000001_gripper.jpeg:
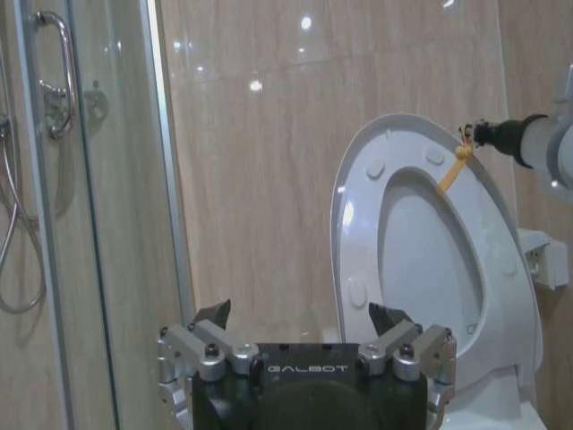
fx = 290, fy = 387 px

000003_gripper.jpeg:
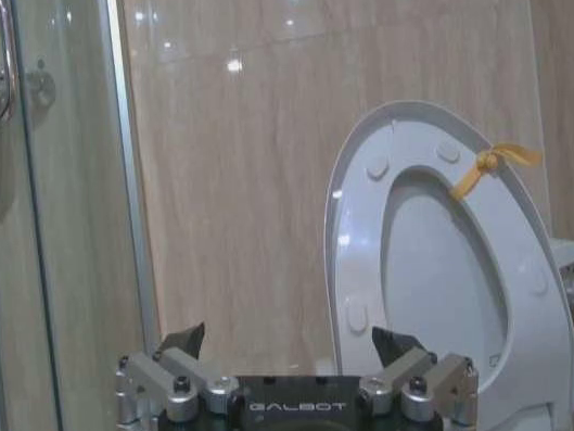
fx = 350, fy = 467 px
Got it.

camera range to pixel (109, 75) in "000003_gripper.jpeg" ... 33.1 inches
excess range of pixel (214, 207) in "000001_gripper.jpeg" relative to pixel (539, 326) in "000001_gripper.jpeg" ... 14.2 inches
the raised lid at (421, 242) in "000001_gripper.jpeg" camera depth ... 25.6 inches
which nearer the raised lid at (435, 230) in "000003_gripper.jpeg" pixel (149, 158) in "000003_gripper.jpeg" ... the raised lid at (435, 230) in "000003_gripper.jpeg"
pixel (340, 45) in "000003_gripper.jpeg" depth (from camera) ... 37.0 inches
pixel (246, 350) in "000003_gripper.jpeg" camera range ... 34.8 inches
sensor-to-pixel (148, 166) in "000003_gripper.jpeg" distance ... 35.7 inches
